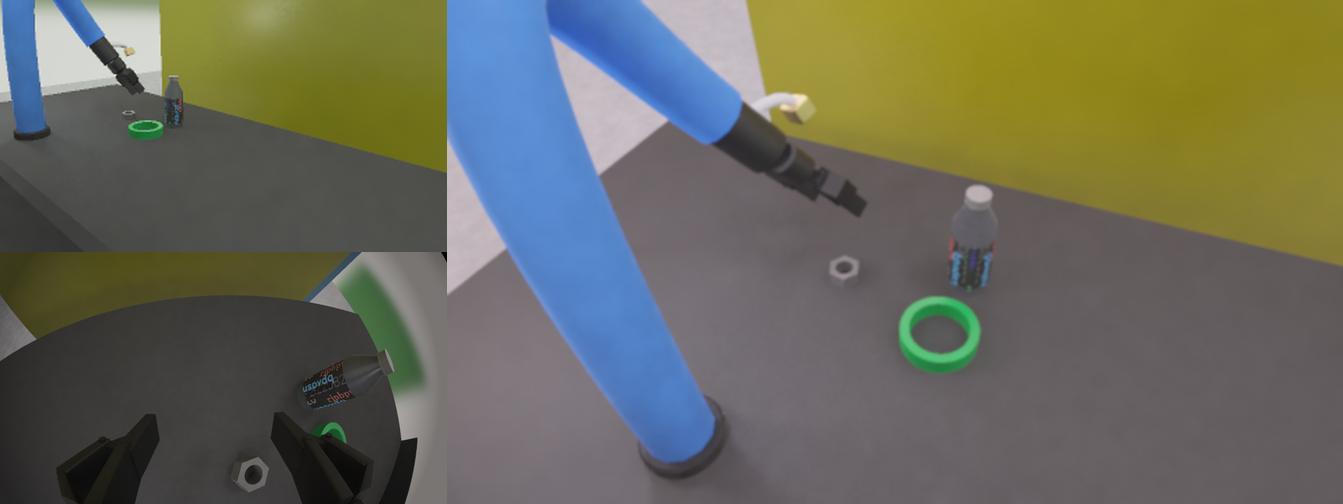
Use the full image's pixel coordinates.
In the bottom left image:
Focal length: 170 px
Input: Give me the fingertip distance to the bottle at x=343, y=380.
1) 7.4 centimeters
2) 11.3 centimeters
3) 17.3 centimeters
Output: 3) 17.3 centimeters
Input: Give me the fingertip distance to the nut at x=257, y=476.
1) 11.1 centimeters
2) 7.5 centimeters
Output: 1) 11.1 centimeters
